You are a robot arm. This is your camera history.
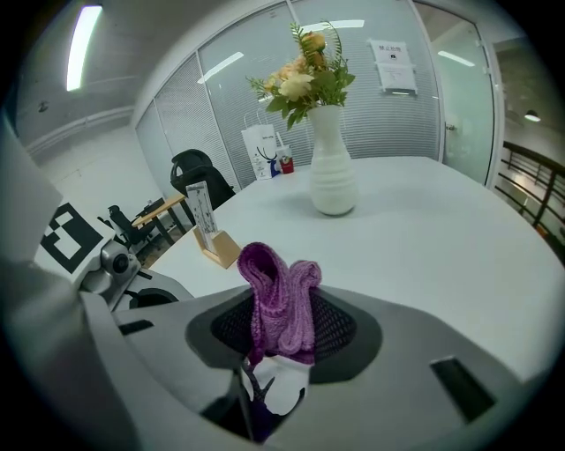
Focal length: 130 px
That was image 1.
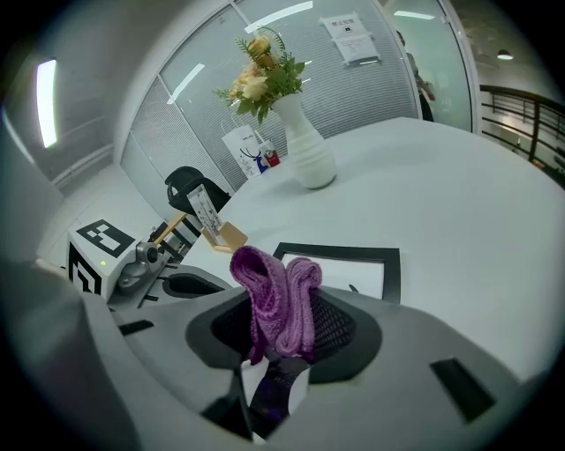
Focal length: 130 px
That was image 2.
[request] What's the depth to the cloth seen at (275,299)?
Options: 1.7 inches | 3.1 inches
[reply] 3.1 inches
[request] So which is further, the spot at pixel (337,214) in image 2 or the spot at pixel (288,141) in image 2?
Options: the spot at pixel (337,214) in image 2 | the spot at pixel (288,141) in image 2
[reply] the spot at pixel (288,141) in image 2
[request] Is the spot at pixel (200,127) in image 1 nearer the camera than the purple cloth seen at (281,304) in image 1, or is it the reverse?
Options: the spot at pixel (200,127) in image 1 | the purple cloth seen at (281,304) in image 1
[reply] the purple cloth seen at (281,304) in image 1
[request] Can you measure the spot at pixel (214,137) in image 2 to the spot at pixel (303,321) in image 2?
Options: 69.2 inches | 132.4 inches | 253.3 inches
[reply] 69.2 inches
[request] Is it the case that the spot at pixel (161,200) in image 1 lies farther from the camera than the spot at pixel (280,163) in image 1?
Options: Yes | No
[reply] Yes
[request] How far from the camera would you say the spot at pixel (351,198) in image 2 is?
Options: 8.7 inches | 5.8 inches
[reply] 8.7 inches
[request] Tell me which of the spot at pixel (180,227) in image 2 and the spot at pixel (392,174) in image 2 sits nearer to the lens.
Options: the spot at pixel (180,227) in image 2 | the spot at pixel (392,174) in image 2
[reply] the spot at pixel (392,174) in image 2
